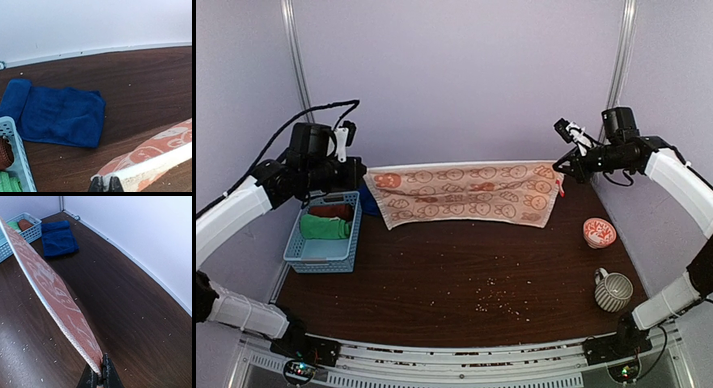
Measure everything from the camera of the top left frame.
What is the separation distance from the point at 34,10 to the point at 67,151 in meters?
0.36

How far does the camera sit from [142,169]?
3.79 inches

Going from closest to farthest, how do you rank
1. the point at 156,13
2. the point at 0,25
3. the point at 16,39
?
the point at 0,25 < the point at 16,39 < the point at 156,13

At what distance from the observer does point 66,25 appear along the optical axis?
492mm

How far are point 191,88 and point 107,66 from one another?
10.61 inches

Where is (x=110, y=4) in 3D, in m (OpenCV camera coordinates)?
(0.040, -0.252, 0.469)

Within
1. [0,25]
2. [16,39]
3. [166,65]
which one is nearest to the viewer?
[0,25]

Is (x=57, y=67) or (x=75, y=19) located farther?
(x=57, y=67)

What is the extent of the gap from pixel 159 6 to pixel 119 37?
163 millimetres

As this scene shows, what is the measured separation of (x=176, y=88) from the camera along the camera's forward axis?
0.52 meters

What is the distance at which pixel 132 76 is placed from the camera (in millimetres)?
530

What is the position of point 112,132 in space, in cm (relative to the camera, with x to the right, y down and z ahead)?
(3.8, 8.7, 42.8)

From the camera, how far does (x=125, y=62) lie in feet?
1.84

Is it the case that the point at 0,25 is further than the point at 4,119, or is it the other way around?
the point at 0,25

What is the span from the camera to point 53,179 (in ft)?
1.17

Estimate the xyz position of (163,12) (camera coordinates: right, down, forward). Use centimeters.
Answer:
(21.4, -26.6, 52.5)

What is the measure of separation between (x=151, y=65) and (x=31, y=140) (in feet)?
1.35

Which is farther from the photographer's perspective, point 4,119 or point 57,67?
point 57,67

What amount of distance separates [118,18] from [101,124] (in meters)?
0.31

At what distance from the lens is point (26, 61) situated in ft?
1.77

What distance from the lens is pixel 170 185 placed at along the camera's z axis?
360 mm

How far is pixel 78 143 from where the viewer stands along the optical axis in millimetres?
396

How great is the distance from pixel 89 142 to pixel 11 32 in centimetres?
35.8
